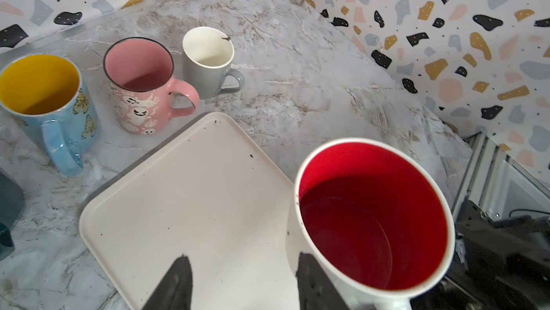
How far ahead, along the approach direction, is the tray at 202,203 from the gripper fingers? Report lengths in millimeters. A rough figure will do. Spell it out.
Two hundred forty-two millimetres
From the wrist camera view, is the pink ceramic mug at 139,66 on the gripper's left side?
Yes
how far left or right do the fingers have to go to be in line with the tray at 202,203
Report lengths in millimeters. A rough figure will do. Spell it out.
Left: sixty-two millimetres
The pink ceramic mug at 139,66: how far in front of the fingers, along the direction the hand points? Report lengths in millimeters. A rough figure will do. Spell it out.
Three hundred nineteen millimetres
